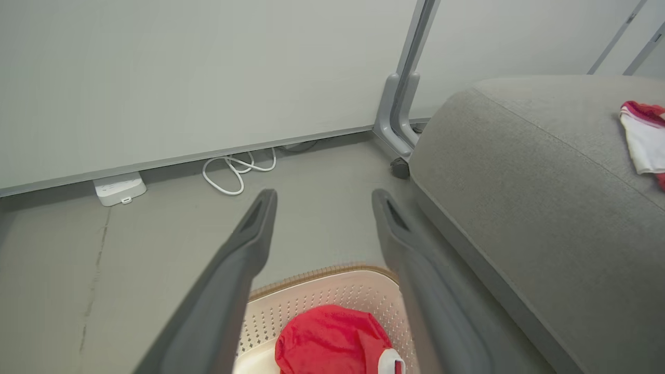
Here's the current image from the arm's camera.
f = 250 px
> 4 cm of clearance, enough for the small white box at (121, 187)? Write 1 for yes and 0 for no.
0
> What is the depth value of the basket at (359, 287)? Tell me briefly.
The basket at (359, 287) sits 38.0 cm from the camera.
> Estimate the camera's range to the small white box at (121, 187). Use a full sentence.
Measured from the camera, the small white box at (121, 187) is 56.3 cm away.
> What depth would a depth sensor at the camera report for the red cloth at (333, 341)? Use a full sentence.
The z-distance from the camera to the red cloth at (333, 341) is 35.7 cm.
